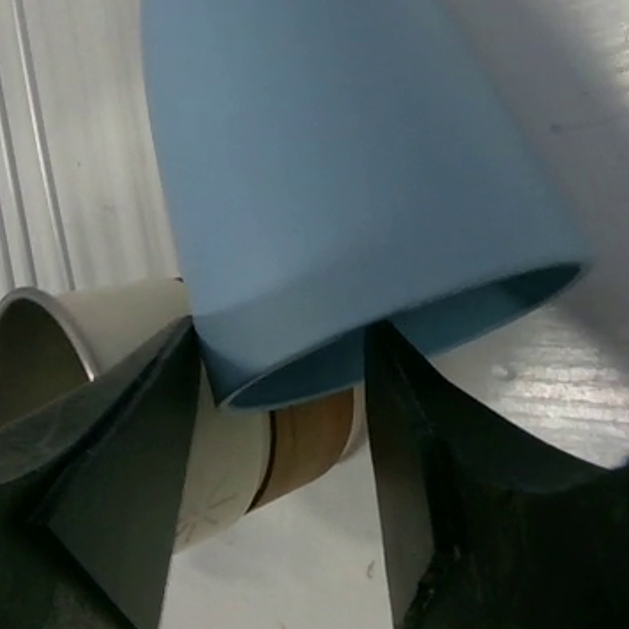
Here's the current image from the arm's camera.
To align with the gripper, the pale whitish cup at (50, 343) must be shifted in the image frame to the right.
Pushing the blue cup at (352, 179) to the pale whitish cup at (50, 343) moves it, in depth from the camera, farther
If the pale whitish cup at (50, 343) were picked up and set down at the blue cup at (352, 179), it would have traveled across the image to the right.
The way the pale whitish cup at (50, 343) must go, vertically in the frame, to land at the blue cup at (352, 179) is up.
